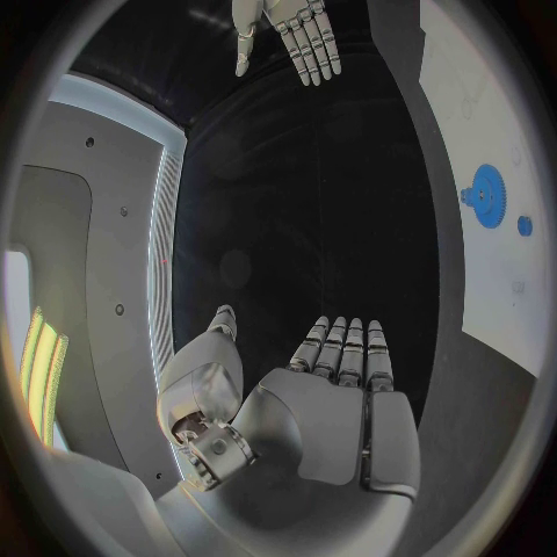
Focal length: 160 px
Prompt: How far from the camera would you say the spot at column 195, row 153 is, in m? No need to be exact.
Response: 1.04

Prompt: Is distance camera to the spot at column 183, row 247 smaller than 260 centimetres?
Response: yep

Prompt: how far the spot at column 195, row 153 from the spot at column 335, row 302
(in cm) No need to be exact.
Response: 137

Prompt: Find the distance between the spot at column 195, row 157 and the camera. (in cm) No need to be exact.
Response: 104

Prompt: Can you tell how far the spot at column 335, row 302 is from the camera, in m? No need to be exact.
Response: 0.56

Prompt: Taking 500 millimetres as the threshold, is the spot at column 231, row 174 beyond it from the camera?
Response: yep

